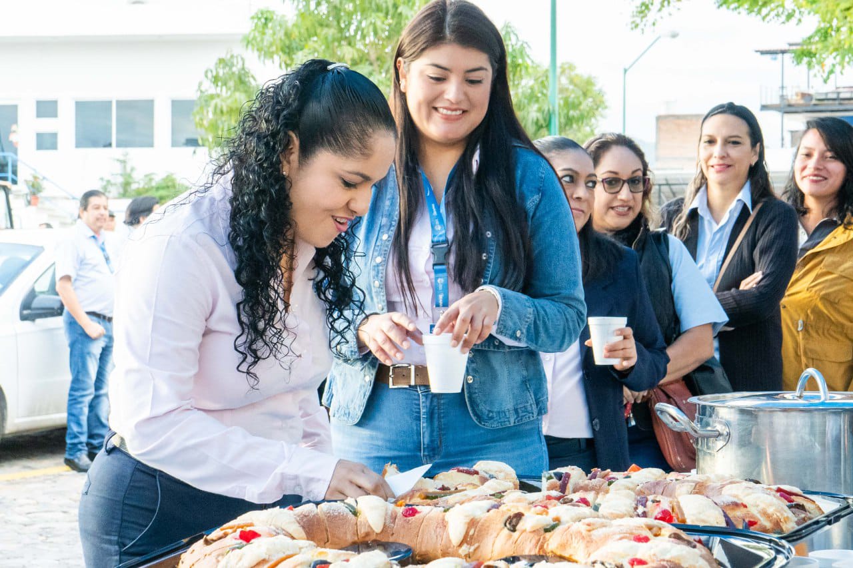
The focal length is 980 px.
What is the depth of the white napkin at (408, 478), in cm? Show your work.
Opposite edges: (384, 479), (431, 466)
Actual size ≈ 10.2 cm
Size in pixels = √((431 − 384)² + (479 − 466)²) = 49 px
Depth = focal length × actual size / size in pixels = 980 × 10.2 / 49 = 204.0 cm
